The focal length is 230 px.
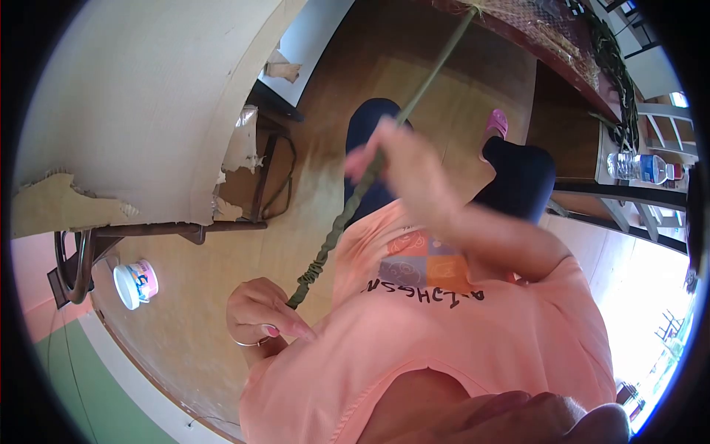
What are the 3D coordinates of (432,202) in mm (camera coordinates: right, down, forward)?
(67, -16, 198)

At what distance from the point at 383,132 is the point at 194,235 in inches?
22.32

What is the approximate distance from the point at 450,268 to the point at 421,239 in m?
0.060

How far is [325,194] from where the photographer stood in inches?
35.07

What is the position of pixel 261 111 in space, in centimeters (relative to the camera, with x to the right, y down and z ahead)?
(-34.9, -39.5, 70.0)

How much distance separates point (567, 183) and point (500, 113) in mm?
426

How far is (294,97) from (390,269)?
0.643 meters

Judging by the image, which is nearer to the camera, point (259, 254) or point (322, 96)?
point (322, 96)

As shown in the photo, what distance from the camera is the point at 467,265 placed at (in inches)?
10.42

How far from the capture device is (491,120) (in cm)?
71.9

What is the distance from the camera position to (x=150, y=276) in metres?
1.079

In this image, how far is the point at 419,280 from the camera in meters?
0.275

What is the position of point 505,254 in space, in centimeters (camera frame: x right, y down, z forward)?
(15.8, 3.7, 20.5)

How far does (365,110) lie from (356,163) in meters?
0.262

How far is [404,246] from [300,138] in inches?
27.76

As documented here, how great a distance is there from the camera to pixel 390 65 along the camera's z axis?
2.488 ft

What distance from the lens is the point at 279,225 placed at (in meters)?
0.922

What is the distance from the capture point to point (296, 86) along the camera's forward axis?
626mm

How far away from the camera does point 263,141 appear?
737mm
